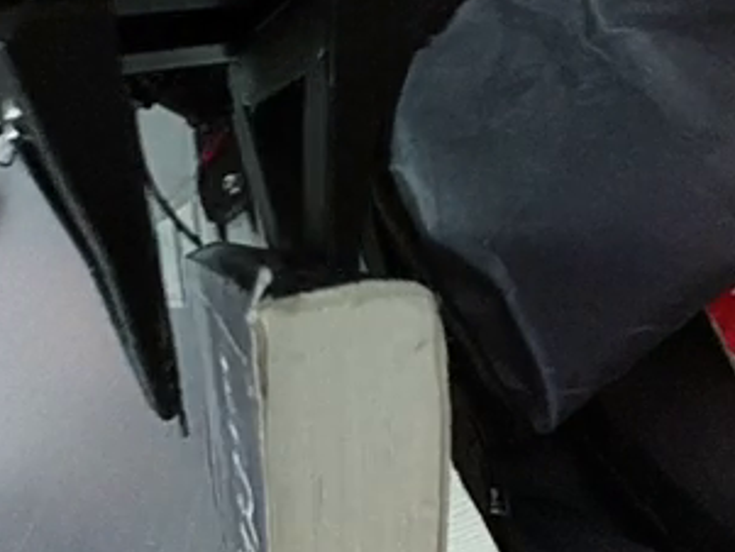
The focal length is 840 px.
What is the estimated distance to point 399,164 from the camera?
317 mm

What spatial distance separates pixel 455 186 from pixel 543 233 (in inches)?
1.45

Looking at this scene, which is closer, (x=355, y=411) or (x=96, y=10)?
(x=355, y=411)

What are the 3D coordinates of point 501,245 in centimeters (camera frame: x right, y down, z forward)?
(4.9, -1.1, 30.3)

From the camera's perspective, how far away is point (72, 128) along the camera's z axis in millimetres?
126

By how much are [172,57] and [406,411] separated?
5.06 inches

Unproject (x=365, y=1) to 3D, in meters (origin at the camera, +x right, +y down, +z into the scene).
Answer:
(-0.001, -0.051, 0.151)

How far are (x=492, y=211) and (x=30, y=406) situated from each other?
0.523 m

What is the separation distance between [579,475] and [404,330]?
11.76 inches

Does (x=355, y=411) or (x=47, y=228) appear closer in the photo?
(x=355, y=411)

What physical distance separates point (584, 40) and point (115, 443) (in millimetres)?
447

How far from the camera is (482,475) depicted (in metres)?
0.319

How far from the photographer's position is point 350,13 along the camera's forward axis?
15.2 centimetres

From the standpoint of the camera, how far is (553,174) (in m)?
0.305

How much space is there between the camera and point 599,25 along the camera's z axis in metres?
0.314

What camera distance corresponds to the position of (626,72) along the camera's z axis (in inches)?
12.11

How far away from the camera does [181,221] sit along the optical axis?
0.601 metres

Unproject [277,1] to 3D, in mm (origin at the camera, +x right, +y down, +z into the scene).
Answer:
(-19, -57, 169)

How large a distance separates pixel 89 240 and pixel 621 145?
22.2 cm

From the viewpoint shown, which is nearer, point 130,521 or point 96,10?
point 96,10

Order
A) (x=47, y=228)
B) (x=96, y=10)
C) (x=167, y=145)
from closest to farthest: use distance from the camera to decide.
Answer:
(x=96, y=10), (x=167, y=145), (x=47, y=228)

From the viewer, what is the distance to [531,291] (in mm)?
302

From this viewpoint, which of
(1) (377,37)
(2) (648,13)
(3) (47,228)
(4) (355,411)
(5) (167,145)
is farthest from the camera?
(3) (47,228)
